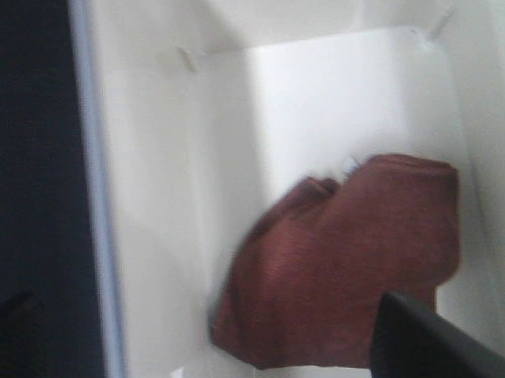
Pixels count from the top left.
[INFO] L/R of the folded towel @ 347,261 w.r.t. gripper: Right
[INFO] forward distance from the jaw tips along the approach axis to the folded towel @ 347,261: 0.234 m
